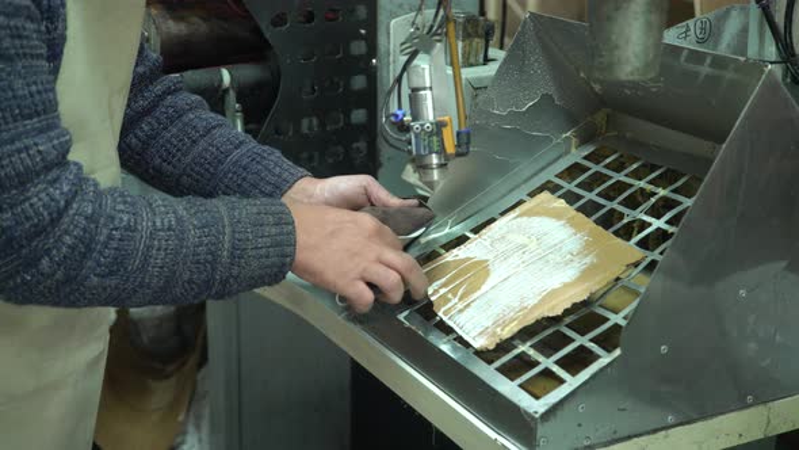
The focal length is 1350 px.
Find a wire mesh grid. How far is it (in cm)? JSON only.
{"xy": [607, 311], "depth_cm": 147.6}
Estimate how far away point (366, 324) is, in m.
1.56
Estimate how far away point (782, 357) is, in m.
1.47
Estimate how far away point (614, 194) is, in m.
1.64
